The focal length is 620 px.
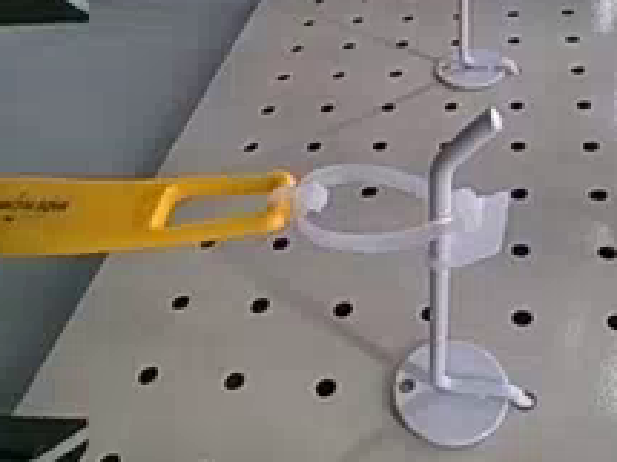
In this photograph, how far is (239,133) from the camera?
0.953 feet

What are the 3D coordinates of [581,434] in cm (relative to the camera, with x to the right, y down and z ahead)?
(7.4, 5.5, 16.1)

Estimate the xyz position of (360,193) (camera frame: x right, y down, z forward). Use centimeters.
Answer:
(2.1, -1.5, 24.6)

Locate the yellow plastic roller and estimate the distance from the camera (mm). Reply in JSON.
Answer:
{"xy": [41, 216], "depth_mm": 148}

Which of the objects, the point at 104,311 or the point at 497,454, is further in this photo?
the point at 104,311

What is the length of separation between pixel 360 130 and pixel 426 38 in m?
0.084

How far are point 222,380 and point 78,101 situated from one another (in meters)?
0.272

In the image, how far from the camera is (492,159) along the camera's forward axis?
245 mm

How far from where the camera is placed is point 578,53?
288 millimetres

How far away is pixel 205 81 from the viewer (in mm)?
397

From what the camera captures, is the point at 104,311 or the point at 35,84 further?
the point at 35,84

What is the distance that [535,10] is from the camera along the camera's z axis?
325mm

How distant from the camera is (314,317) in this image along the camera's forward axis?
0.207m

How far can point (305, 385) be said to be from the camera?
0.189 meters

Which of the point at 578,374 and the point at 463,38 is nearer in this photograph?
the point at 578,374

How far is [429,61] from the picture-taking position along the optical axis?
0.306 meters

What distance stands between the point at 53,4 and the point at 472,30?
0.244 metres

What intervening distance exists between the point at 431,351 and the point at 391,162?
114 mm
